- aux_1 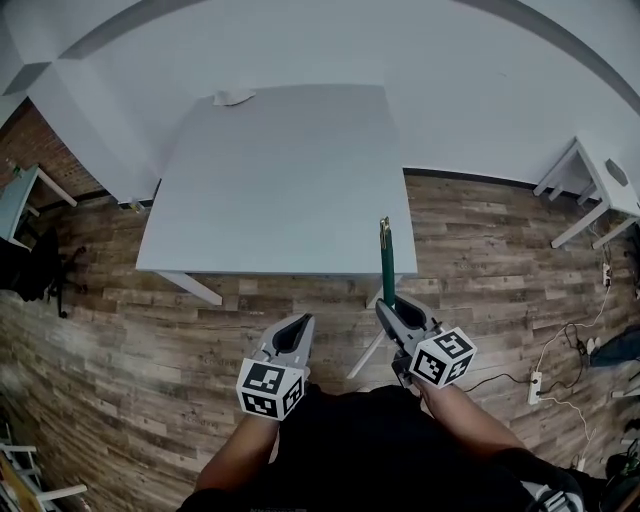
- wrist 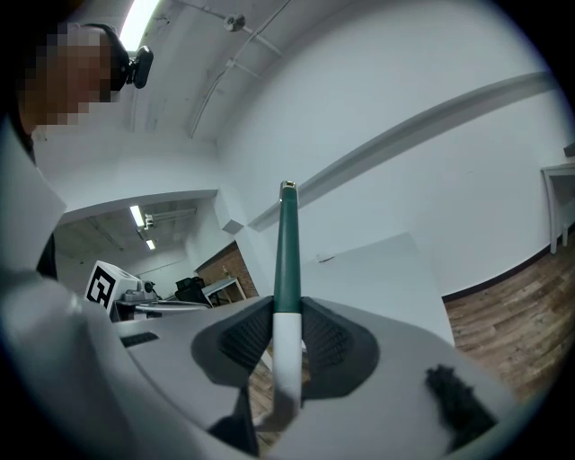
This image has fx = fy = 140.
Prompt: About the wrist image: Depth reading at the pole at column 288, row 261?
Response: 11 centimetres

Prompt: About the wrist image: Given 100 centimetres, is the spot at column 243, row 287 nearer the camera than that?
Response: no

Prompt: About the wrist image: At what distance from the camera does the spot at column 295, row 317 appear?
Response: 9 centimetres

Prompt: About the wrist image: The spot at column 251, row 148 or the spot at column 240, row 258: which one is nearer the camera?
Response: the spot at column 251, row 148

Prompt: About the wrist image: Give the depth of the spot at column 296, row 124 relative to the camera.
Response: 111 centimetres

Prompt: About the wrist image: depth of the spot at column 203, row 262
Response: 352 centimetres

